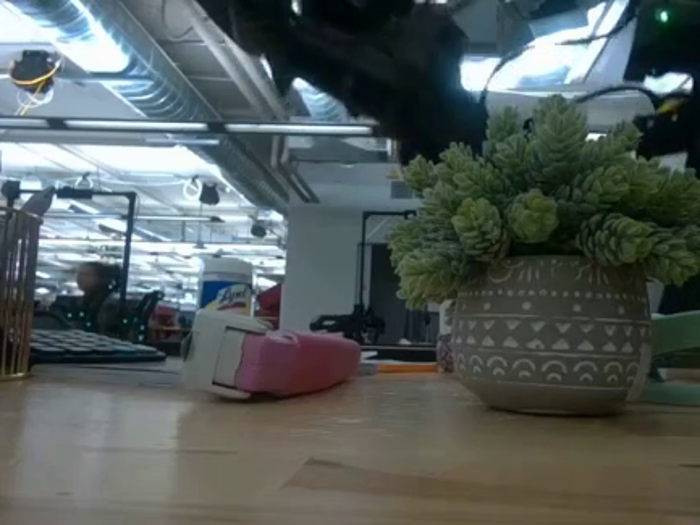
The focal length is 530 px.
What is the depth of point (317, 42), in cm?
44.8
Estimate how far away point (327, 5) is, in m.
0.47
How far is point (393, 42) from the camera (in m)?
0.37
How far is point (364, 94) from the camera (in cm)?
44.7
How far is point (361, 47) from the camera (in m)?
0.45
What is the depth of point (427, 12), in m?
0.38
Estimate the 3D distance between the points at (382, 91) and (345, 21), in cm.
9.1
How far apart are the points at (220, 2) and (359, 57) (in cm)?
12.2
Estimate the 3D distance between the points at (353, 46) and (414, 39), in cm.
9.6
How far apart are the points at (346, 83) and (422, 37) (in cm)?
9.5
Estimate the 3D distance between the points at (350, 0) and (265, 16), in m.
0.07
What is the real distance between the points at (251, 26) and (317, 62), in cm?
6.0
